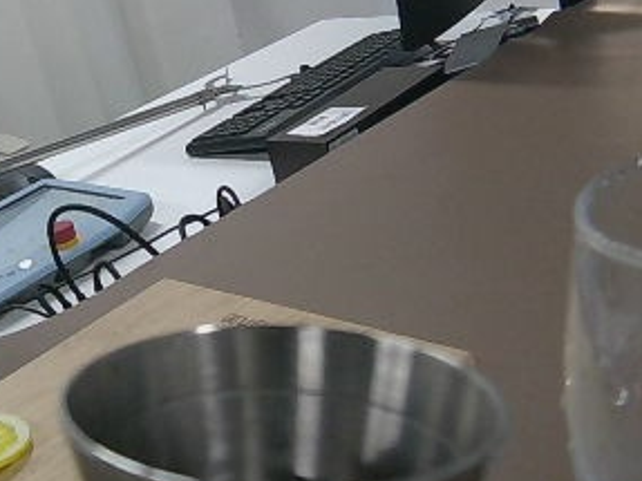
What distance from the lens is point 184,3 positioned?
2.504 metres

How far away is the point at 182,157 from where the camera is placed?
1.312 meters

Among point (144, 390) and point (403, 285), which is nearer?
point (144, 390)

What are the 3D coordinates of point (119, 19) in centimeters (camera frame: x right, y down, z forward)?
(-52.0, -57.6, 264.3)

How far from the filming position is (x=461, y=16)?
43.35 inches

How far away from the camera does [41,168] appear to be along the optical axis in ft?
4.253

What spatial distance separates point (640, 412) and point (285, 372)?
0.069 meters

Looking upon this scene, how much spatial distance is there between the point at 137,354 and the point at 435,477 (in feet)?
0.209

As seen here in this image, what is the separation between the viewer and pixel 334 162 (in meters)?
0.864

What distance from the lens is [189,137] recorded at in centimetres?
137.6

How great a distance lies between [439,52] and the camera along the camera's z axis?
139.0 cm

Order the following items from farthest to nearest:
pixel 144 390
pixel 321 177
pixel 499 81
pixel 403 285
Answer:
1. pixel 499 81
2. pixel 321 177
3. pixel 403 285
4. pixel 144 390

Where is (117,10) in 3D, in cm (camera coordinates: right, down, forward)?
(-52.5, -59.9, 263.9)

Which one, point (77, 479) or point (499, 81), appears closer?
point (77, 479)

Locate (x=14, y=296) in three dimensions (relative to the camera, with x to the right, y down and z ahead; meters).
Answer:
(-0.289, 0.054, 0.960)

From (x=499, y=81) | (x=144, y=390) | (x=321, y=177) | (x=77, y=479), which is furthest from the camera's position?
(x=499, y=81)

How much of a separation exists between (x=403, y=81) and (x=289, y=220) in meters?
0.437

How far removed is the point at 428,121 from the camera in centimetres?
90.9

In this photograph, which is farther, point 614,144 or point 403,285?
point 614,144

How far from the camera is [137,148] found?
1.384 m

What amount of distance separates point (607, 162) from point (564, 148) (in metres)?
0.045

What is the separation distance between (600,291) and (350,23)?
1.627 m

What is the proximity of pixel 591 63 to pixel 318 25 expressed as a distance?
3.092 ft
